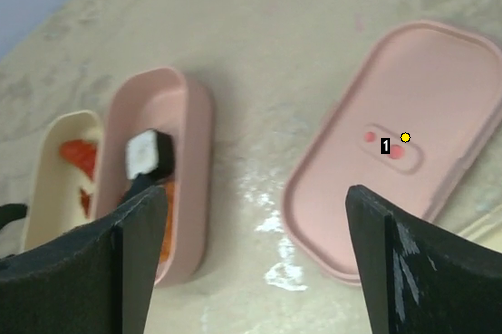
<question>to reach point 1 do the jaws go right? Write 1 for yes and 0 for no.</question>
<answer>1</answer>
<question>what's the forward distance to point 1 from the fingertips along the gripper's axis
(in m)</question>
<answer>0.096</answer>
